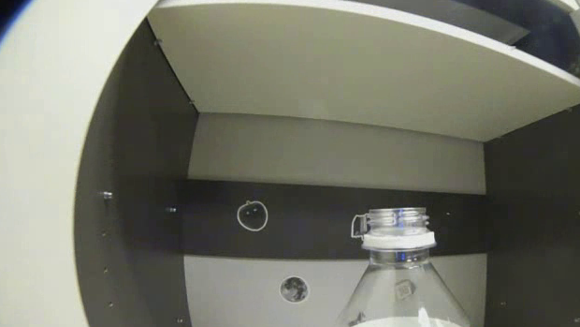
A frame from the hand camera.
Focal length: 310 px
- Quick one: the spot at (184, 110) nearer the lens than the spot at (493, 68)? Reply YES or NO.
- NO
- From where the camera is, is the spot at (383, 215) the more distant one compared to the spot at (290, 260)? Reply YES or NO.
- NO
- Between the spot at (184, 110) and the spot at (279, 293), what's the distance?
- ~312 millimetres
